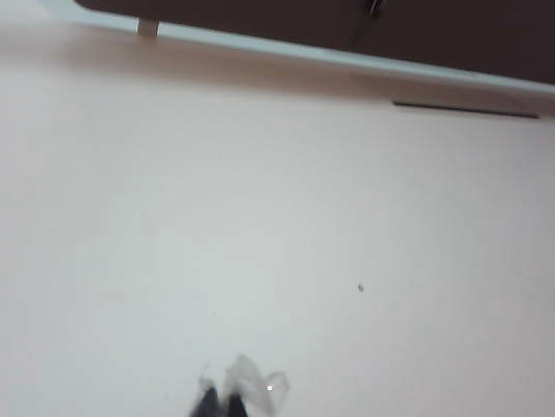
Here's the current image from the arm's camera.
Input: depth from camera for the point at (493, 281)
Measure in cm.
Output: I'd estimate 38.0 cm.
Input: depth from camera for the point at (383, 179)
Measure in cm.
Output: I'd estimate 46.7 cm.
Input: depth from camera for the point at (184, 22)
Measure in cm.
Output: I'd estimate 58.8 cm.
Input: depth from camera for the point at (235, 281)
Measure in cm.
Output: I'd estimate 28.9 cm.
Input: depth from camera for the point at (129, 360)
Measure in cm.
Output: I'd estimate 22.4 cm.
Input: depth from camera for the point at (294, 141)
Measure in cm.
Output: I'd estimate 47.4 cm.
